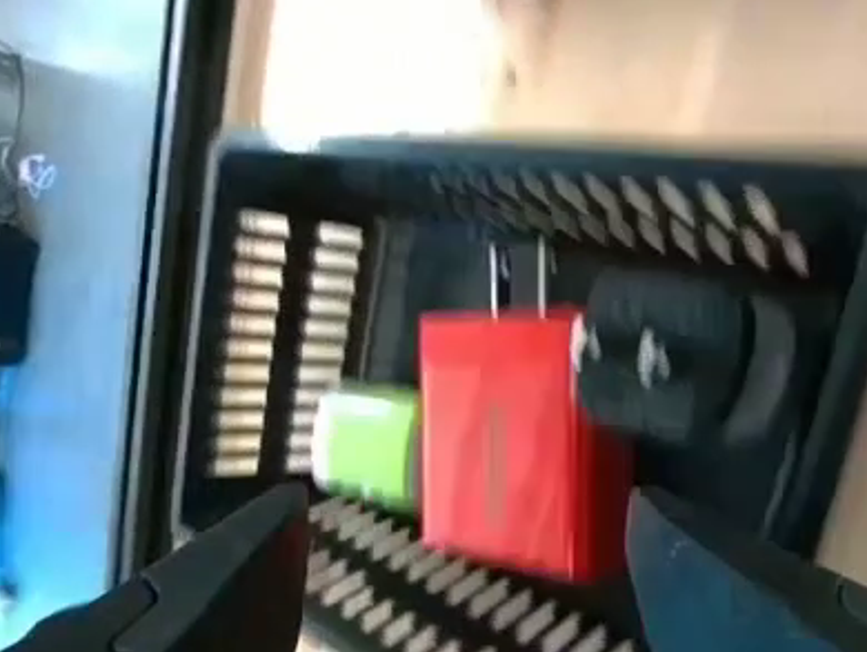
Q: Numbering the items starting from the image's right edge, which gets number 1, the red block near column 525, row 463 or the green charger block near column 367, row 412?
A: the red block
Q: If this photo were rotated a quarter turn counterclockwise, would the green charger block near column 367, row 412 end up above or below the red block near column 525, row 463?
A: below
